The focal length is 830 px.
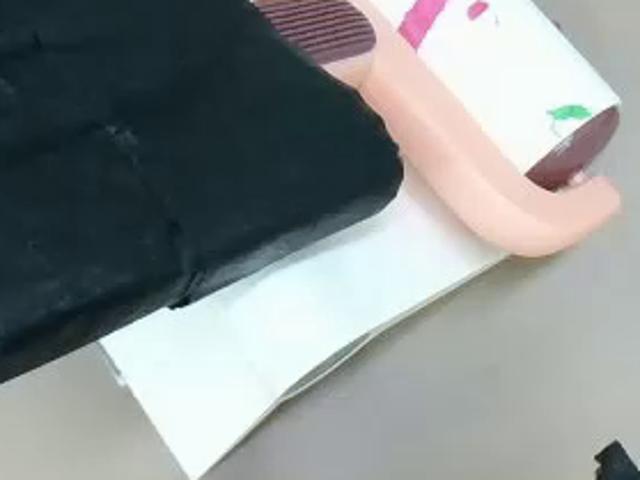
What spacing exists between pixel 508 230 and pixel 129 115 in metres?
0.089

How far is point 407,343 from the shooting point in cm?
24.0

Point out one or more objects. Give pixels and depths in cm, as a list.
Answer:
- pink lint roller (427, 31): 19.4 cm
- white sheet (303, 318): 17.0 cm
- black foam block (99, 122): 12.9 cm

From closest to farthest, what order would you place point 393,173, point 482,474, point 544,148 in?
point 393,173, point 544,148, point 482,474

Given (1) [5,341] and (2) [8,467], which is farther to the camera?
(2) [8,467]

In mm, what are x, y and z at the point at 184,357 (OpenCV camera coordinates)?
(-35, 30, 211)

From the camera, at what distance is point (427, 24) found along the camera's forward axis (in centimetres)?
19.4

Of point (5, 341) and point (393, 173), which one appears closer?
point (5, 341)

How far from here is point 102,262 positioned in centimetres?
11.8

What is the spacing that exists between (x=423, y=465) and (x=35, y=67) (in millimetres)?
159

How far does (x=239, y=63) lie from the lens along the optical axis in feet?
0.489

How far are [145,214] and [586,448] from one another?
0.522 feet

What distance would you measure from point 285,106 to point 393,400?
0.117 meters

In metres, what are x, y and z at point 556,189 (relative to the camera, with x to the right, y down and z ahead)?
(0.059, -0.012, 0.202)

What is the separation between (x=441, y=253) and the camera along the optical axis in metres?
0.183

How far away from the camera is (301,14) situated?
0.172 m

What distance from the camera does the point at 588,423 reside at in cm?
22.9

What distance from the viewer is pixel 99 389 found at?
25.0cm
